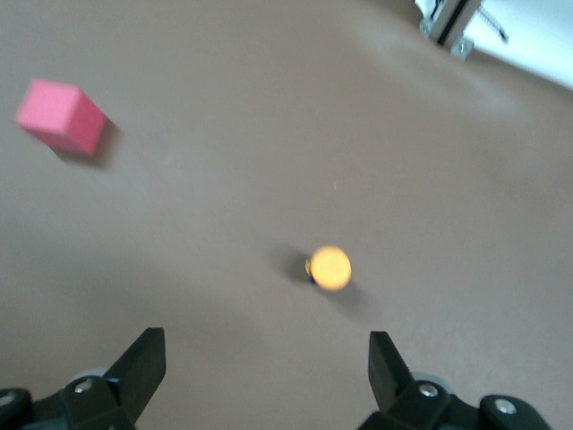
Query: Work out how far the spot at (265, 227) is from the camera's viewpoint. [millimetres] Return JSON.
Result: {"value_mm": 424}
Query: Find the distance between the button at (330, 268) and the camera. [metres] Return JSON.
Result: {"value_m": 0.338}
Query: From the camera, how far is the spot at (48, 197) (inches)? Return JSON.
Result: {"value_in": 17.1}
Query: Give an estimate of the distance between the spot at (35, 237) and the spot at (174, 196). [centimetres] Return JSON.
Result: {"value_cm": 17.5}
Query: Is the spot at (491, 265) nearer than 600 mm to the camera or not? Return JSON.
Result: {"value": true}
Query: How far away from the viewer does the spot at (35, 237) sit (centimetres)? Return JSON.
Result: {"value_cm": 42.2}
